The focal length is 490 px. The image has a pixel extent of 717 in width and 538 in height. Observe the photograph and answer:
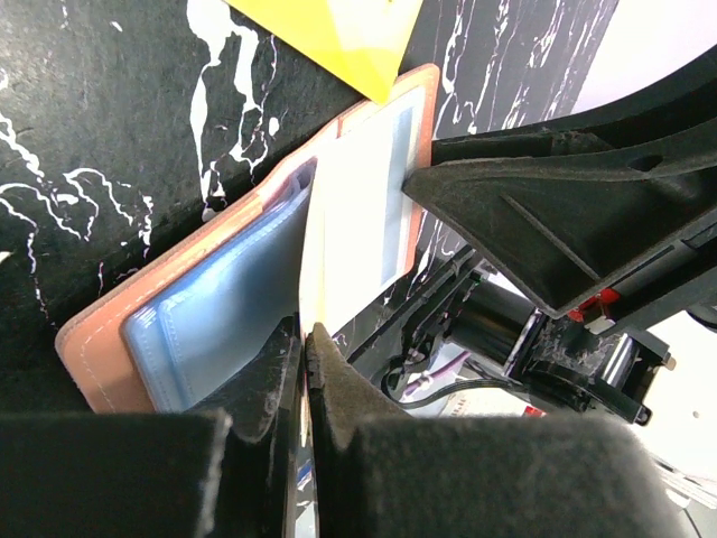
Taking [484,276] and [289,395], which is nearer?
[289,395]

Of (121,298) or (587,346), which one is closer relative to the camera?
(121,298)

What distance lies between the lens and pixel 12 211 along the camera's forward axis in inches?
2.97

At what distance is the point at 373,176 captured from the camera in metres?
0.17

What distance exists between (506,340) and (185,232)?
1.080ft

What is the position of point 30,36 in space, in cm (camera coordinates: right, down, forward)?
(-4.9, -3.5, 6.7)

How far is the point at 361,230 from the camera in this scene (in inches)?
7.34

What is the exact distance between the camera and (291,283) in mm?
149

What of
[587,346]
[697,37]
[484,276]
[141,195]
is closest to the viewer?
[141,195]

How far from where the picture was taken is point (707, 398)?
0.36m

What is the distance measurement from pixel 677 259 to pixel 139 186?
0.18 m

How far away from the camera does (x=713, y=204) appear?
0.16 meters

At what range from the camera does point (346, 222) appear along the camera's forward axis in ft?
0.57

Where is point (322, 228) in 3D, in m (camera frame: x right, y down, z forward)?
(-0.012, -0.013, 0.158)

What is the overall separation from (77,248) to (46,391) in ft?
0.11

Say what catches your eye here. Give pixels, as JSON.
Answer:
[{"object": "card", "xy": [318, 258]}]

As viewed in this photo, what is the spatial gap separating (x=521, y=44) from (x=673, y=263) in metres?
0.16

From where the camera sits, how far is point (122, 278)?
10.3 cm
